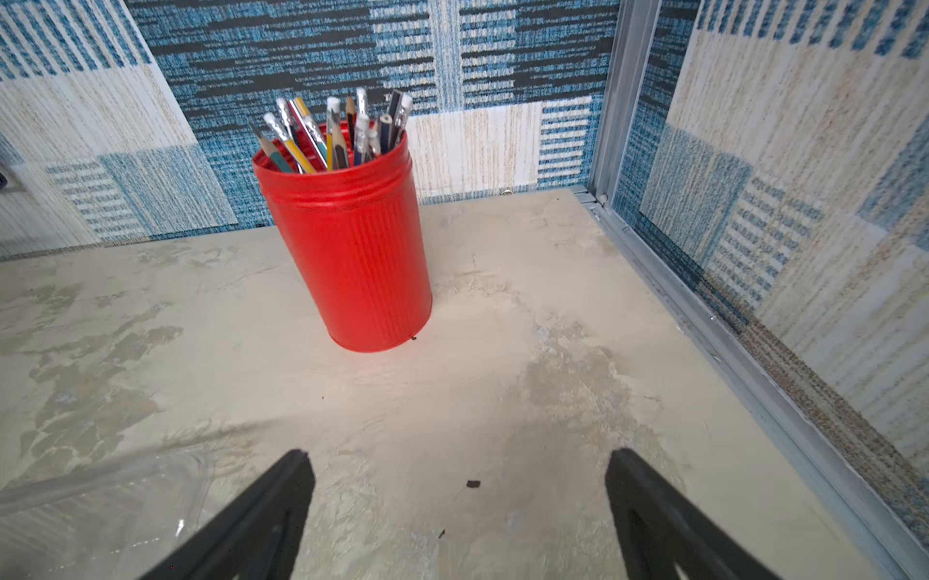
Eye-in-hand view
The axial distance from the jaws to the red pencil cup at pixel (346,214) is 15.4 cm.
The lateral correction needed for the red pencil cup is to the left.
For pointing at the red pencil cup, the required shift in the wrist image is up.
